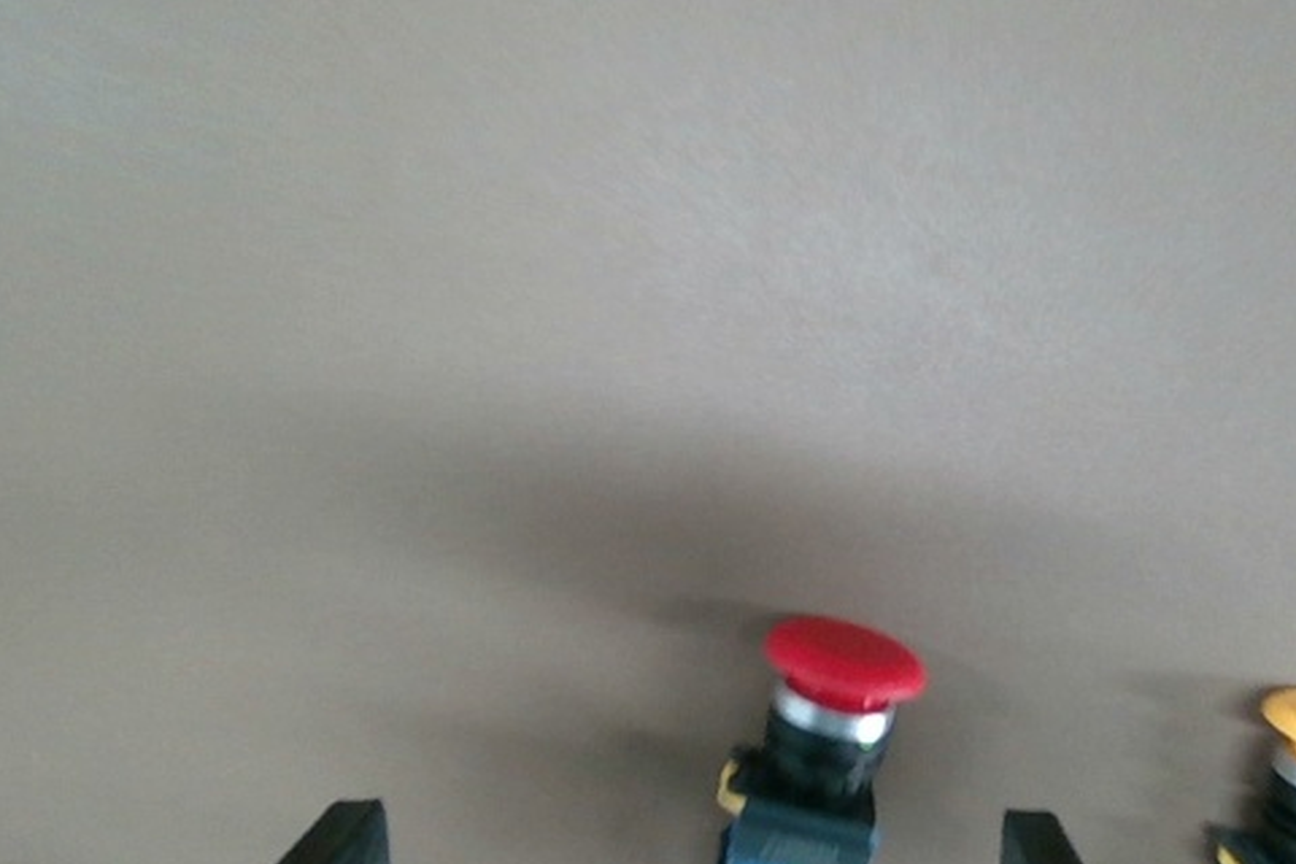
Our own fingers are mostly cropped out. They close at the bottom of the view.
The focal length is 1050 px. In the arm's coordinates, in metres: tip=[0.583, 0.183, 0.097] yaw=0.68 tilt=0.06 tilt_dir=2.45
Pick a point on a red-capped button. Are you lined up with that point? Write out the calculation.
Red-capped button: at (841, 665)
Where the gripper would land: (732, 665)
Error right in the image ≈ 0.026 m
Error up in the image ≈ 0.006 m
Image right, in the arm's axes = (cos(yaw), sin(yaw)) = (cos(0.68), sin(0.68)) = (0.778, 0.629)
Image up, in the arm's axes = (-sin(yaw), cos(yaw)) = (-0.629, 0.778)
Move = error right · image right + error up · image up = 0.026 · (0.778, 0.629) + 0.006 · (-0.629, 0.778) = (0.016, 0.021) m
New position = tip + move = (0.583, 0.183) + (0.016, 0.021) = (0.599, 0.204) m
Length of the move = √(0.016² + 0.021²) = 0.026 m
Lined up (within 0.02 m)? 0.026 ≥ 0.02, so no
